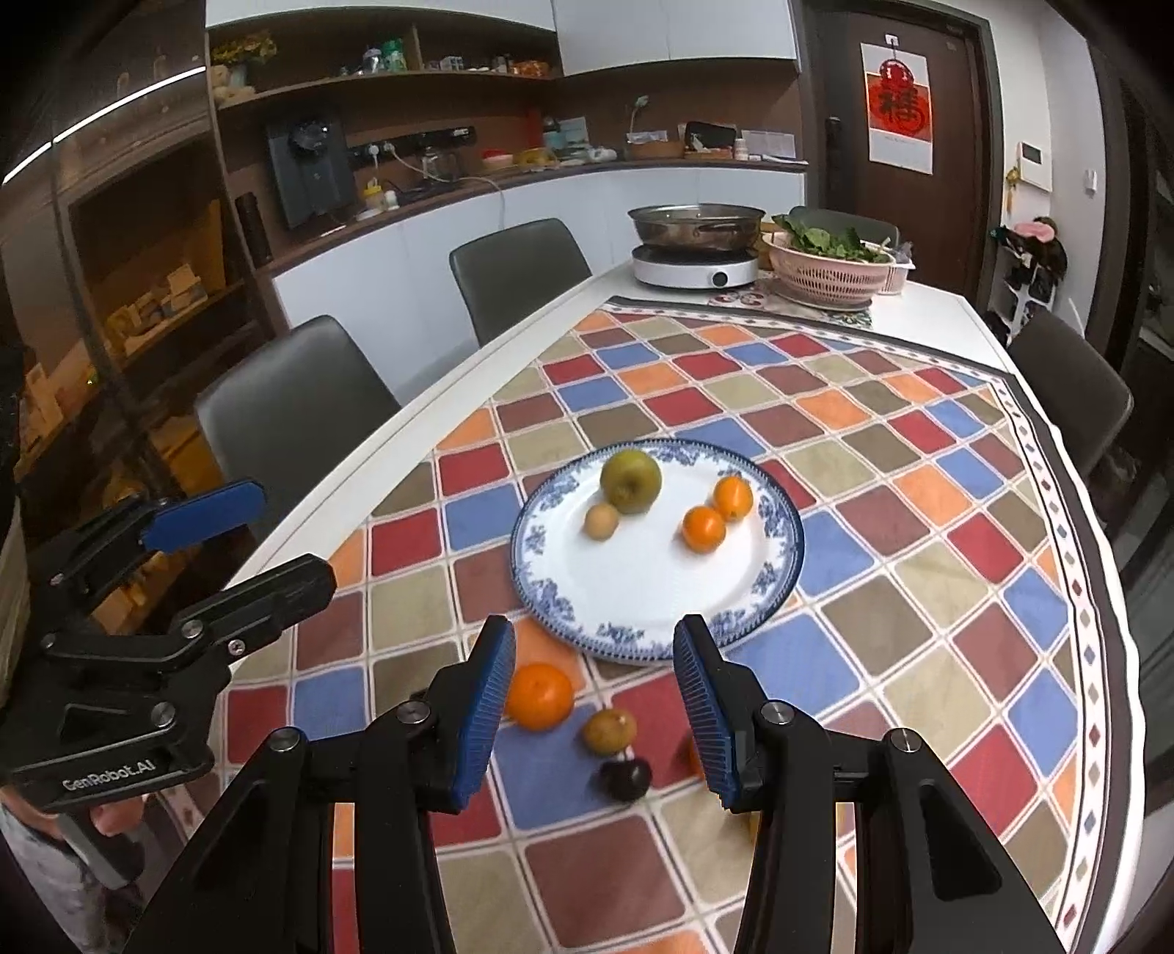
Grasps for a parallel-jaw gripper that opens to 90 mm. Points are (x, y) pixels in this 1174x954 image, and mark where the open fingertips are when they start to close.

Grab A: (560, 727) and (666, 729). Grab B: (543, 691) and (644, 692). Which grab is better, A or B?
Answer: A

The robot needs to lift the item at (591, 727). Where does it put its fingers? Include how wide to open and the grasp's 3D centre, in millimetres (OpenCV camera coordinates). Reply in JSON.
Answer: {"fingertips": [[569, 749], [655, 723]], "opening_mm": 51, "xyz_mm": [10, 130, 231]}

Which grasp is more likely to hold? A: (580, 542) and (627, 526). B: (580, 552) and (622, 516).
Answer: A

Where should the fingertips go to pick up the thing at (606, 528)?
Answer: [[572, 525], [633, 540]]

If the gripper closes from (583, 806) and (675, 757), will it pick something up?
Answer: Yes

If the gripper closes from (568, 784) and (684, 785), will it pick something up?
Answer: Yes

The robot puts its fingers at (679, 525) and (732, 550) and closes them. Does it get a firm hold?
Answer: Yes

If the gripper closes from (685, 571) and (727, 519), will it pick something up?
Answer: No

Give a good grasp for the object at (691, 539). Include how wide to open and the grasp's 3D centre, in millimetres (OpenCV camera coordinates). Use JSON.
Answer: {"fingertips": [[671, 523], [734, 559]], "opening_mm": 58, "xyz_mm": [79, 26, 326]}

